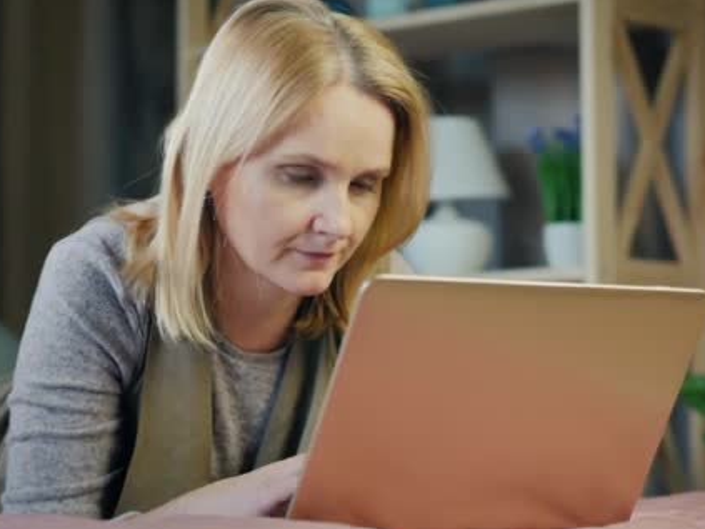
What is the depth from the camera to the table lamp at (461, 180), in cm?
242.8
